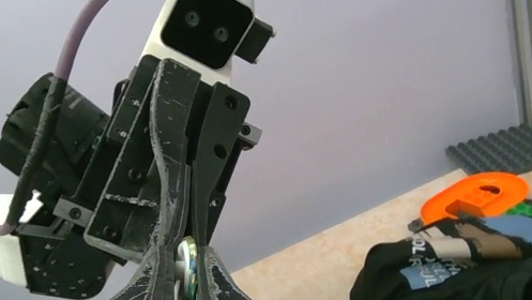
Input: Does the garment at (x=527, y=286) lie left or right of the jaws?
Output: right
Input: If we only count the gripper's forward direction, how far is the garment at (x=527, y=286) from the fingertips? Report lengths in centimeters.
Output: approx. 12.0 cm
